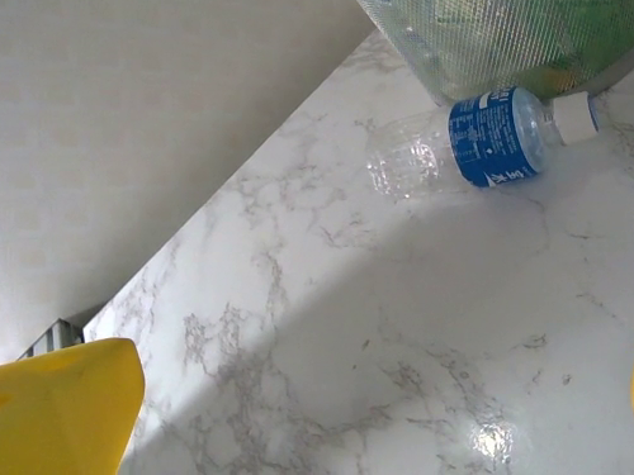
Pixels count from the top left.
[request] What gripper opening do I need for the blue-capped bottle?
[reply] 59 millimeters wide.
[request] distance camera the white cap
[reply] Roughly 311 millimeters from the viewpoint.
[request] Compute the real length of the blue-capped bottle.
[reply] Maybe 159 millimeters.
